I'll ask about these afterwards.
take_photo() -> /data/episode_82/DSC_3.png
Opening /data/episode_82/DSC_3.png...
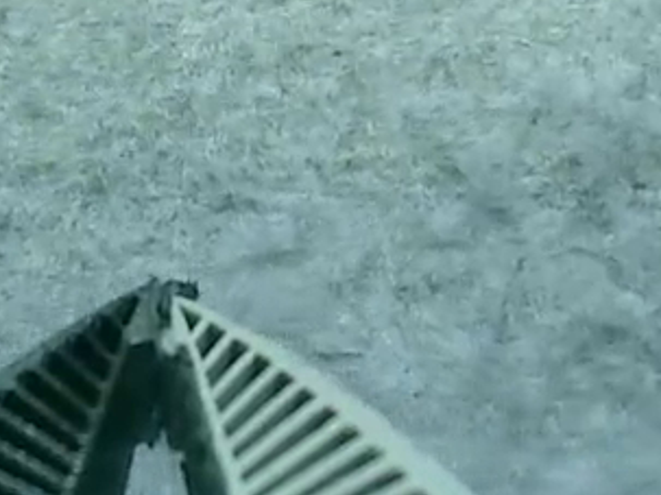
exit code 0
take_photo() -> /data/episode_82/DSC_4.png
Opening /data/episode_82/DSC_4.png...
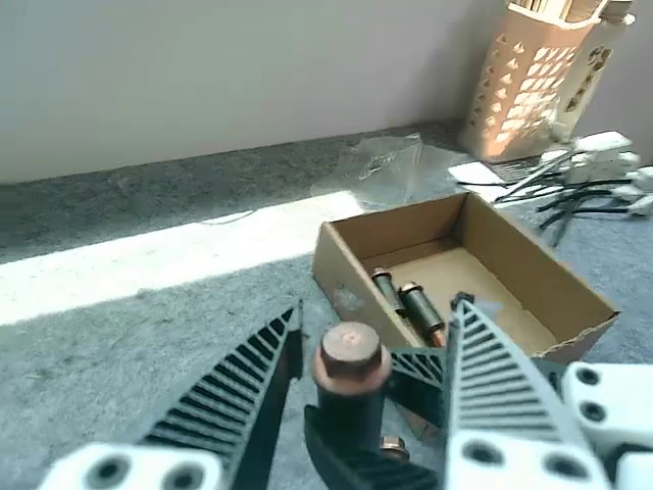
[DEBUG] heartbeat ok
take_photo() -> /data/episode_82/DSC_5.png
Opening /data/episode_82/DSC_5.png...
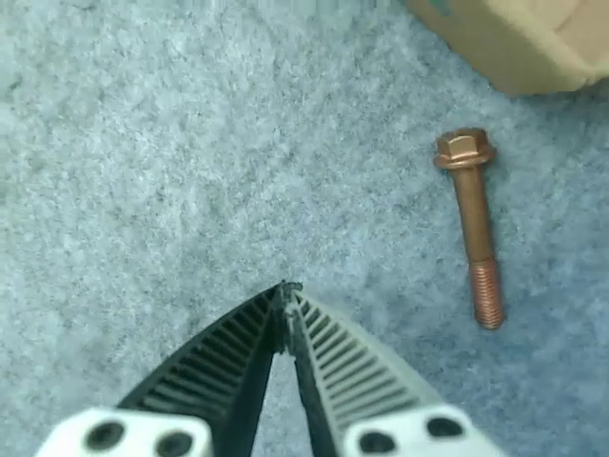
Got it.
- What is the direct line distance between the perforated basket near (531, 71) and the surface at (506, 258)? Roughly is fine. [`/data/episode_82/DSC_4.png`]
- Around 239 mm.
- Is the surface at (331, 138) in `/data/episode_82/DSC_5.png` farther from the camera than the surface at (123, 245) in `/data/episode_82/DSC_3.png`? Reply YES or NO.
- NO.
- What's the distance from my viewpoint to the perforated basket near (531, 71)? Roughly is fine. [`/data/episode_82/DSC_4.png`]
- Around 496 mm.
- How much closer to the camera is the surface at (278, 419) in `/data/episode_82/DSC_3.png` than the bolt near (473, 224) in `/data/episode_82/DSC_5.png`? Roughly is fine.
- 45 mm.
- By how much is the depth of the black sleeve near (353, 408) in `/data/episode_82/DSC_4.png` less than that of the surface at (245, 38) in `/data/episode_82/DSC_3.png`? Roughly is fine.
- 126 mm.
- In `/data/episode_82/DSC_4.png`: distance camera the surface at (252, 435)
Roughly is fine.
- Around 86 mm.
